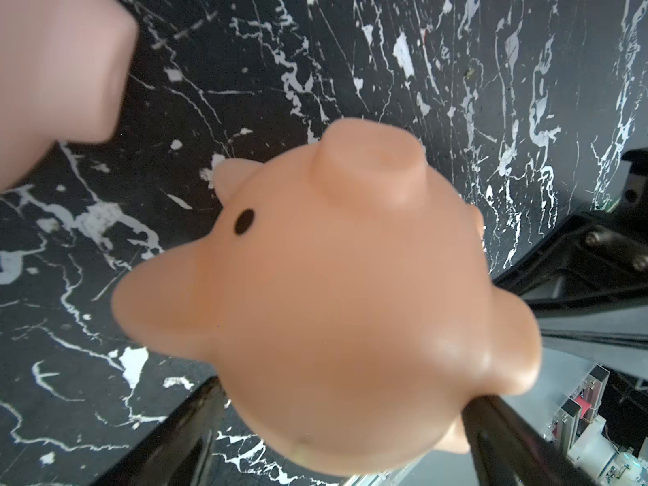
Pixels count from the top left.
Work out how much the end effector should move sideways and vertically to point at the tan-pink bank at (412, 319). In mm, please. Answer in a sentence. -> It needs 16 mm to the right and 41 mm up.
